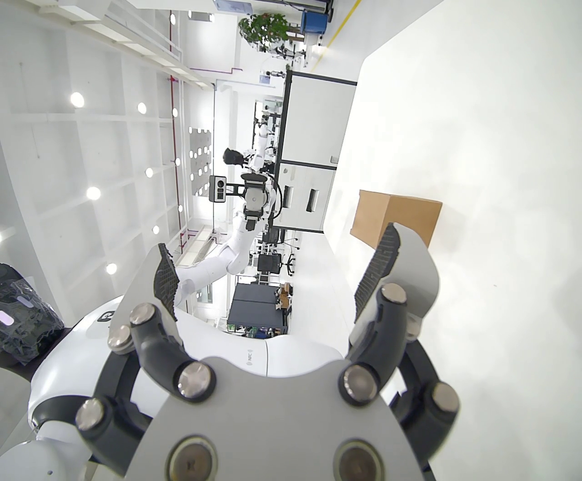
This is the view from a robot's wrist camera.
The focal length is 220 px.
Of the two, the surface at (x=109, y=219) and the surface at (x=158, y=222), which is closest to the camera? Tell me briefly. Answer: The surface at (x=109, y=219) is nearer the lens.
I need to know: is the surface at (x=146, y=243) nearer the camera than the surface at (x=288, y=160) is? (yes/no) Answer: No.
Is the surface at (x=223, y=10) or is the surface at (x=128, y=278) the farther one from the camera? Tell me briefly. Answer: I think the surface at (x=128, y=278).
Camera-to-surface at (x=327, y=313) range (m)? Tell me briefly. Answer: Roughly 2.74 m from the viewpoint.
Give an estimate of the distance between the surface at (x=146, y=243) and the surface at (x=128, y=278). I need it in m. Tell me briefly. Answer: I'd say 0.98 m.
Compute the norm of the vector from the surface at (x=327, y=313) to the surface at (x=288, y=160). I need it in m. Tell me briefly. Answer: Around 2.24 m.
